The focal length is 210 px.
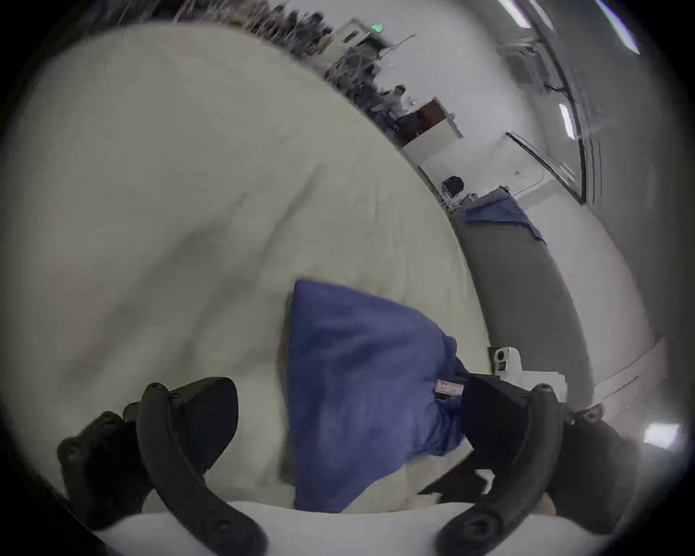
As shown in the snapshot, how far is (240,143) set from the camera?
17.9cm

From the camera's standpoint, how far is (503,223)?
1.028m

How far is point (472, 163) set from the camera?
231.48 inches

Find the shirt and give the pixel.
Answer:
(360, 383)

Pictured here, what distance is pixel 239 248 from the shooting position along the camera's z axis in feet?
0.463

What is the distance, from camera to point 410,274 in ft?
1.171

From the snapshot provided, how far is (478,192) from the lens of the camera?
268.29 inches

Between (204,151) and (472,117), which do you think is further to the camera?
(472,117)

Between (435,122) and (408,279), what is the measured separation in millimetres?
7390

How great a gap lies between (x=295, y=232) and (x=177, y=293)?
0.394 feet

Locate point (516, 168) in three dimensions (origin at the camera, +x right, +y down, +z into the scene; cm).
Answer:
(653.4, -428.1, 548.3)

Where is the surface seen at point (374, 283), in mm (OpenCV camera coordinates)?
(33, 7, 256)

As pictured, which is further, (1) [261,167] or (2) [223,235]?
(1) [261,167]

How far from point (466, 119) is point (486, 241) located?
679.7 centimetres

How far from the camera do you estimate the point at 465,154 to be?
565.9 cm

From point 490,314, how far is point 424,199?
0.678 m

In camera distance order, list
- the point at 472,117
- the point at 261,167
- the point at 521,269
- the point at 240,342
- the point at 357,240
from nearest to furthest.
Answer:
the point at 240,342, the point at 261,167, the point at 357,240, the point at 521,269, the point at 472,117

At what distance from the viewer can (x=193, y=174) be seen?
127 mm
